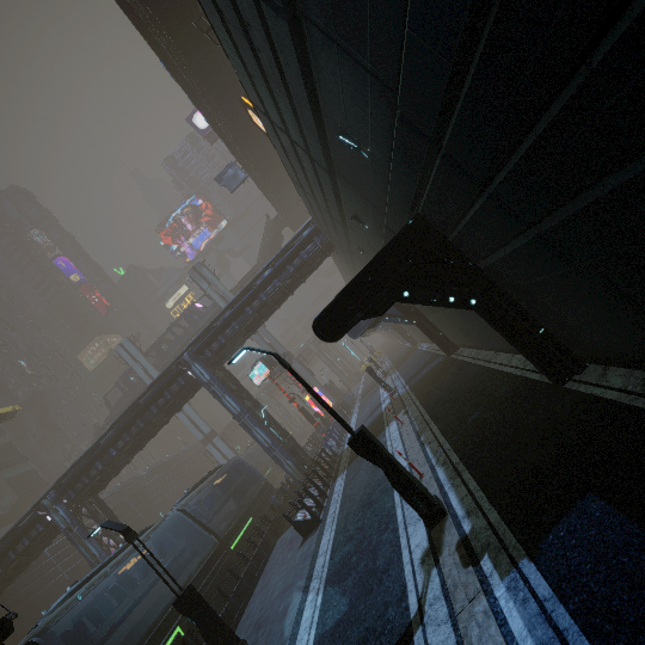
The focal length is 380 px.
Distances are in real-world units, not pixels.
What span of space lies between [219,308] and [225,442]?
57.1ft

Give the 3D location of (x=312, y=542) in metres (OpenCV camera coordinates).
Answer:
(-0.32, 8.18, 14.64)

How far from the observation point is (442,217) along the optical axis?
768 centimetres

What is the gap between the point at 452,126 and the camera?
4.94 m

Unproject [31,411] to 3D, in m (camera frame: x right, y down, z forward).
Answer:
(-56.74, 17.27, 79.19)

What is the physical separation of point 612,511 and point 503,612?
6.37 ft

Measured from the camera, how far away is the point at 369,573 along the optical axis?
29.4 feet

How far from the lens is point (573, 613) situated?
4234 millimetres

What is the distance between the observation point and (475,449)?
929 centimetres

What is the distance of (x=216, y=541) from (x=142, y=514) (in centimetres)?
3883

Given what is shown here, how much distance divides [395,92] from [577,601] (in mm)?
7094

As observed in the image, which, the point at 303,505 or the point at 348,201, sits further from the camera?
the point at 303,505

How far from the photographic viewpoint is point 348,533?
12228mm

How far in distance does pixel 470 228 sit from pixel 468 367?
9807 millimetres

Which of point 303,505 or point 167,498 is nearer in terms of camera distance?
point 303,505

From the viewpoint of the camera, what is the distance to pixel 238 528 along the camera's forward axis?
2102 centimetres

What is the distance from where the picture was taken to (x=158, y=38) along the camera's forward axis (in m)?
21.0

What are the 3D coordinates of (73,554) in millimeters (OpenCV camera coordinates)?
(-24660, 23078, 40624)

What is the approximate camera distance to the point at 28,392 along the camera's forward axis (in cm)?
7559

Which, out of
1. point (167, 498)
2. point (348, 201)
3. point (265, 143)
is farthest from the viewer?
point (167, 498)

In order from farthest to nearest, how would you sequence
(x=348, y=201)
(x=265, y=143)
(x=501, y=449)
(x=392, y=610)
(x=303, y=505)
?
1. (x=265, y=143)
2. (x=303, y=505)
3. (x=348, y=201)
4. (x=501, y=449)
5. (x=392, y=610)

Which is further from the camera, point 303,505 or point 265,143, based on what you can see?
point 265,143

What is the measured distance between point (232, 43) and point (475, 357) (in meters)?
13.7
